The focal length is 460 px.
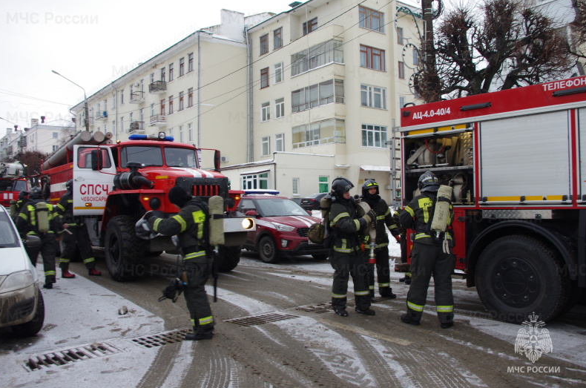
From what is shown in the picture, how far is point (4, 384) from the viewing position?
13.1 ft

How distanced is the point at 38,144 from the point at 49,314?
7855cm

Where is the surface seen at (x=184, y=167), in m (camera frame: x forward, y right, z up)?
(9.61, -2.26, 0.56)

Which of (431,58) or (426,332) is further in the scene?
(431,58)

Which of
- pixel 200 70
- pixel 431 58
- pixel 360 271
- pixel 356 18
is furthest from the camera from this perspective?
pixel 200 70

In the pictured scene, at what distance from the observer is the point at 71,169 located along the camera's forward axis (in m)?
10.6

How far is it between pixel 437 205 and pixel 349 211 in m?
1.12

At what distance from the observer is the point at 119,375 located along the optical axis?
13.6 feet

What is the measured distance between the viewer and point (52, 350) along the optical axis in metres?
4.86

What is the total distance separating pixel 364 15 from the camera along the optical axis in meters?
30.2

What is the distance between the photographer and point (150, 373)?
13.7 ft

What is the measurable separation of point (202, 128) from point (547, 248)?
32419 millimetres

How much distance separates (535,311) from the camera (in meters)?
5.32

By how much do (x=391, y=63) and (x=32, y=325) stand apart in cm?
3017

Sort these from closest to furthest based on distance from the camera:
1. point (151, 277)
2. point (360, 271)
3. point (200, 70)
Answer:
1. point (360, 271)
2. point (151, 277)
3. point (200, 70)

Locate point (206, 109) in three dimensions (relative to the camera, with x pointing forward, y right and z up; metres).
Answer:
(35.62, -6.66, 6.52)

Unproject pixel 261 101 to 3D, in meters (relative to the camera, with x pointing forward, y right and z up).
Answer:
(36.18, -2.47, 7.26)

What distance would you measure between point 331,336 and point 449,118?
11.3ft

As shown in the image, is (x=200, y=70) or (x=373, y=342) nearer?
(x=373, y=342)

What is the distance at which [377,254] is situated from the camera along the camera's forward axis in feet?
22.9

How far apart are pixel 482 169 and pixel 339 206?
1.95 metres

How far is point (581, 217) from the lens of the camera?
5.12 m

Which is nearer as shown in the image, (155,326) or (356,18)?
(155,326)
